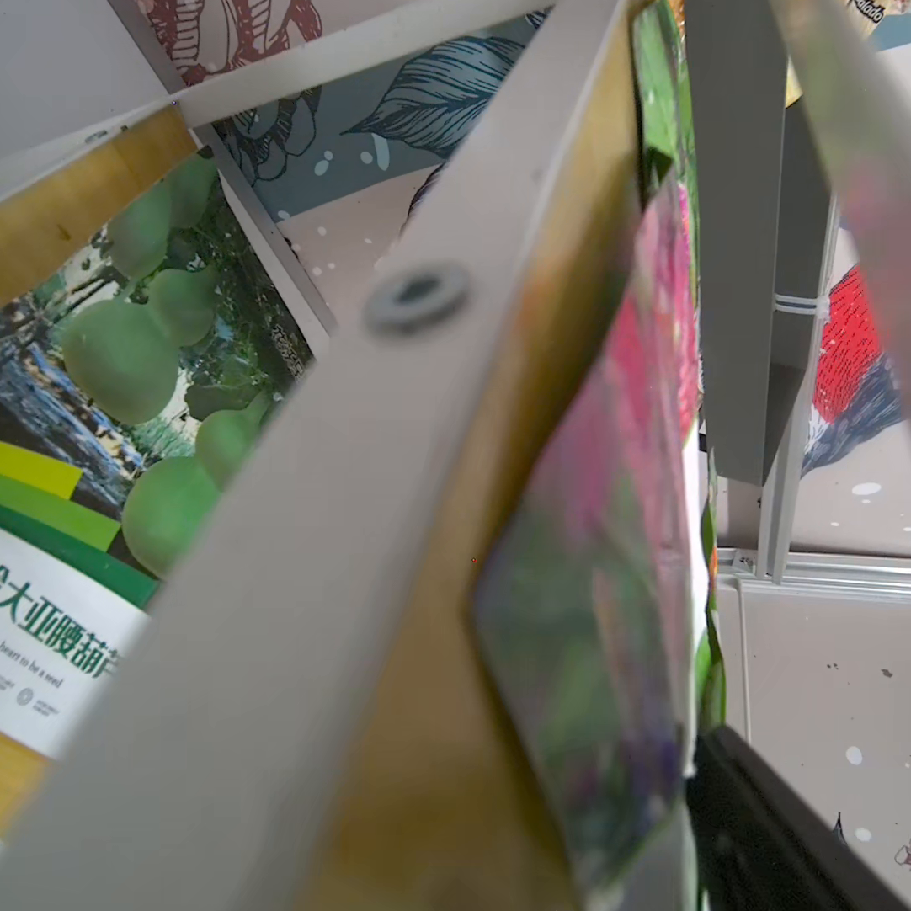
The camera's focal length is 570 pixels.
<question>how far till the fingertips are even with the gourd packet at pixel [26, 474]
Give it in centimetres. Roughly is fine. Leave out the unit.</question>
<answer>8</answer>
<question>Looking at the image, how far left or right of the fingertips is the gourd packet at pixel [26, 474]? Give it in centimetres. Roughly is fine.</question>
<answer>13 left</answer>
